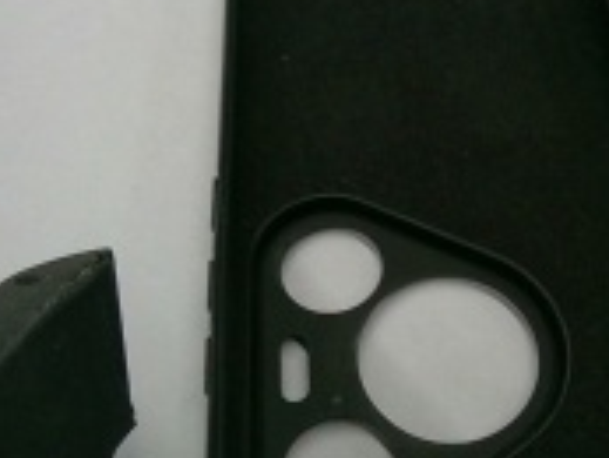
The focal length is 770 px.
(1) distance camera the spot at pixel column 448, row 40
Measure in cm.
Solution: 15.6
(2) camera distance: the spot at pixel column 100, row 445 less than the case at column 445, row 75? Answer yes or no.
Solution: Yes.
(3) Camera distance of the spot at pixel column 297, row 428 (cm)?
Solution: 11.8
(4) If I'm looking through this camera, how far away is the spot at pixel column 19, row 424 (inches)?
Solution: 2.8
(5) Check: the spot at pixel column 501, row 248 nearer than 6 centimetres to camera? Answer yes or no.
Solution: No.
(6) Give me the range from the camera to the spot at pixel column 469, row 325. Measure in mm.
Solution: 122
